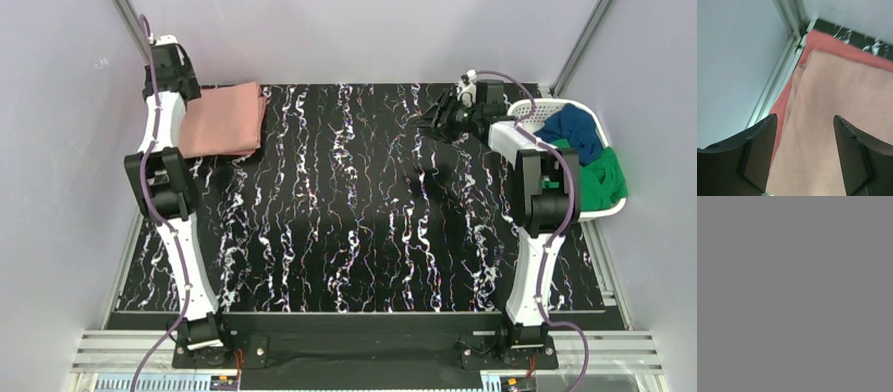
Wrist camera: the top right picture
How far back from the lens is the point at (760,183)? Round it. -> 0.10 meters.
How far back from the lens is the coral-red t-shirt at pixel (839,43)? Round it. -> 0.24 meters.
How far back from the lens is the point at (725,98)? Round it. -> 0.21 meters.
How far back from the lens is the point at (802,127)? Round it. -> 0.24 meters.
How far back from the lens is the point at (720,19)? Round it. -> 0.15 meters.
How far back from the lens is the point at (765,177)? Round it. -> 0.12 meters.
